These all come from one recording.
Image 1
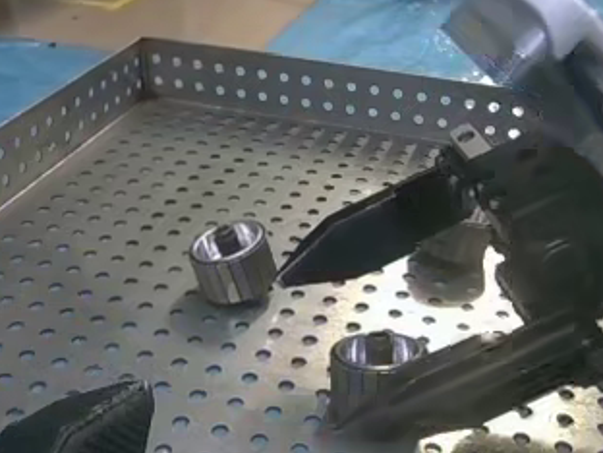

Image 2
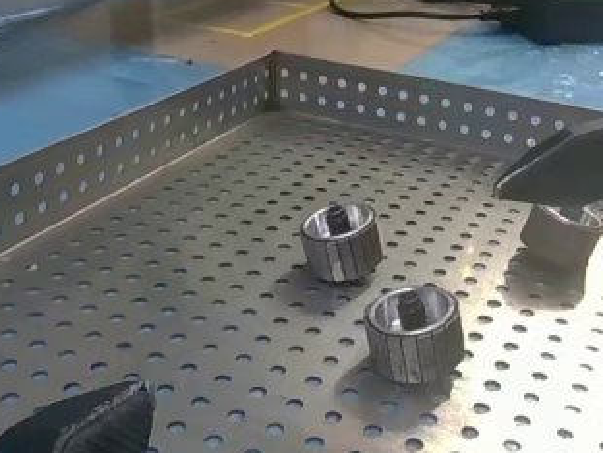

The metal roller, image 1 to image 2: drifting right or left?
right
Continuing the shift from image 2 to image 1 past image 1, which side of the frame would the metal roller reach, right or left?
left
